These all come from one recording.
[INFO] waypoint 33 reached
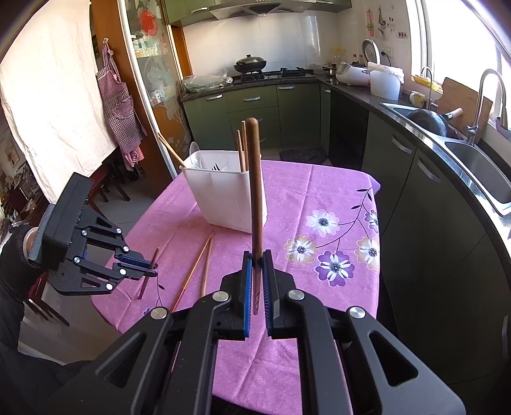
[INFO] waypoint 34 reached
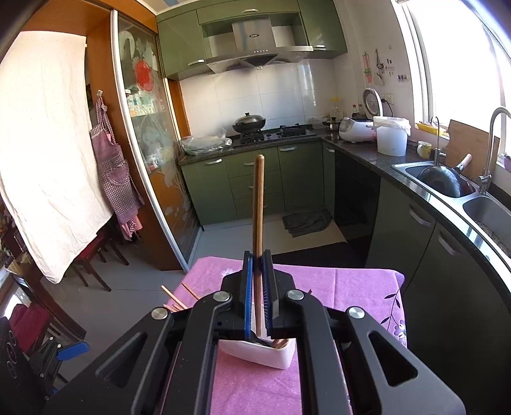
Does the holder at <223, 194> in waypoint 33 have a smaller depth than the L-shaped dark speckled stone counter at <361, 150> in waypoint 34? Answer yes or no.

yes

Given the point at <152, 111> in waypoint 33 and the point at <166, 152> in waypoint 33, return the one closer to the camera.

the point at <152, 111> in waypoint 33

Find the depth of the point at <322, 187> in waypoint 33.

18.7 inches

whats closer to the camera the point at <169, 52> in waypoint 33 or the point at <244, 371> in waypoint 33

the point at <244, 371> in waypoint 33

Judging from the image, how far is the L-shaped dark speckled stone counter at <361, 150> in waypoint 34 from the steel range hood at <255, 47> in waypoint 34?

52.0 inches

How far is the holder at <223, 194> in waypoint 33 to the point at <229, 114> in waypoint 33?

63.0 inches

